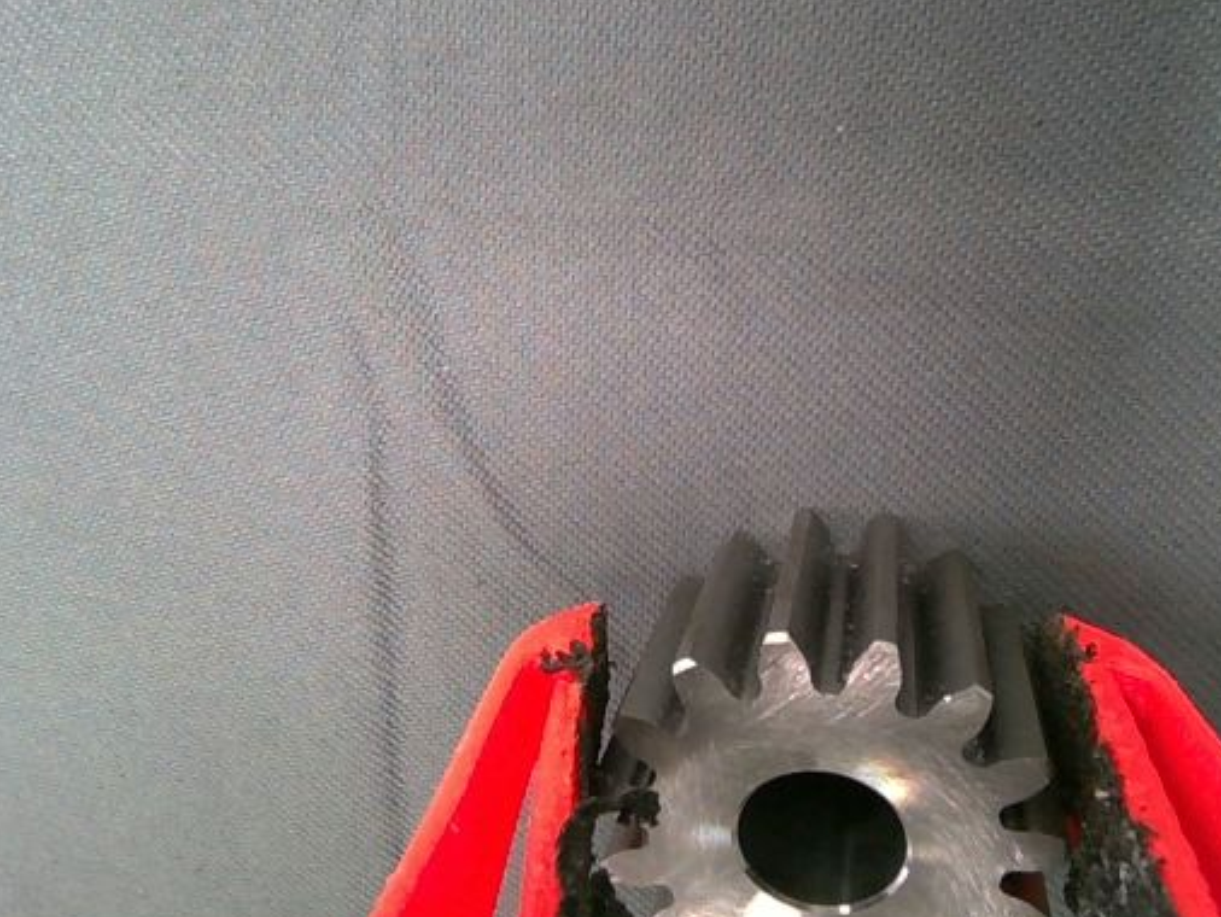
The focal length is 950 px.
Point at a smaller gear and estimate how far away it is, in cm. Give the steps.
Location: (833, 799)
Edge pixels: (618, 750), (1043, 750)
Size in the image = 1043 - 618 = 425 px
Actual size: about 3.6 cm
Distance from the camera = focal length * actual size / size in the image = 950 * 3.6 / 425 = 8.0 cm
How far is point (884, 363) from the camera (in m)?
0.095
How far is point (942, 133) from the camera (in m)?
0.087
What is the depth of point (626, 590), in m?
0.108
